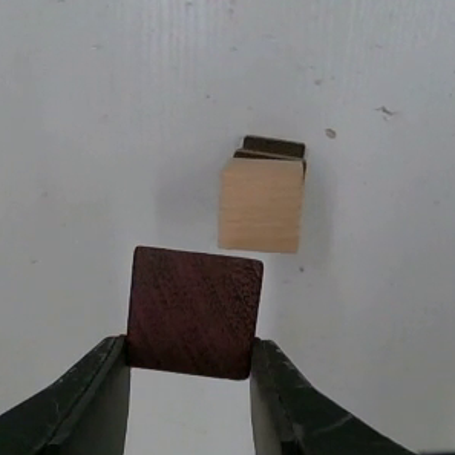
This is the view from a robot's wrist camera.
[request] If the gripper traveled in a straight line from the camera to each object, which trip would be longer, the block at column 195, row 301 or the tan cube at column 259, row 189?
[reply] The tan cube
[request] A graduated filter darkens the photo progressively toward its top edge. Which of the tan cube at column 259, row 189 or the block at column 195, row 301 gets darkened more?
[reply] The tan cube
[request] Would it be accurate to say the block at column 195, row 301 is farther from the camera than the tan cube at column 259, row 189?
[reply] No
